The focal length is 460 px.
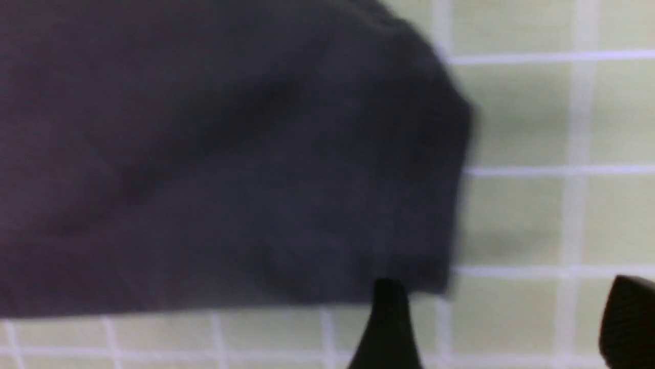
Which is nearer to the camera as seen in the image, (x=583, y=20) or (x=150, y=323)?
(x=583, y=20)

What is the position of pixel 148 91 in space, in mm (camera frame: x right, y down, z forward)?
(-66, -35, 163)

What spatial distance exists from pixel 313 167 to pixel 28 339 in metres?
0.15

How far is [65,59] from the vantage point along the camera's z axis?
0.16 meters

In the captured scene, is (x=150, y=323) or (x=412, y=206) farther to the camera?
(x=150, y=323)

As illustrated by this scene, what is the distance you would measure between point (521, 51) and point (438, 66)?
2.7 centimetres

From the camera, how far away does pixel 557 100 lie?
155mm

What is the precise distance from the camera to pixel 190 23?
0.511 ft

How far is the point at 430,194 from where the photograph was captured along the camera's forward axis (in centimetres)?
16.6

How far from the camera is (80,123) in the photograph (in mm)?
169

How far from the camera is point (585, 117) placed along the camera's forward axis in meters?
0.15

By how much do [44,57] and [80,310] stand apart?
0.330 ft

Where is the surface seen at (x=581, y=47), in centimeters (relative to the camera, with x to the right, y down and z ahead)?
(7.8, -4.7, 15.0)

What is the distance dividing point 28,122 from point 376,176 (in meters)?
0.13

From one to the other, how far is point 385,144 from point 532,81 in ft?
0.17

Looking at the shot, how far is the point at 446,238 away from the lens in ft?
0.56

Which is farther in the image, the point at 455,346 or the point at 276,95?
the point at 455,346

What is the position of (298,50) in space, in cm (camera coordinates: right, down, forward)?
(-1.3, -4.7, 15.5)

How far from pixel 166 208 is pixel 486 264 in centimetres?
12.2

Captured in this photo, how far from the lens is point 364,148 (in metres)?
0.16

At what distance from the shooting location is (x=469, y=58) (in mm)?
154
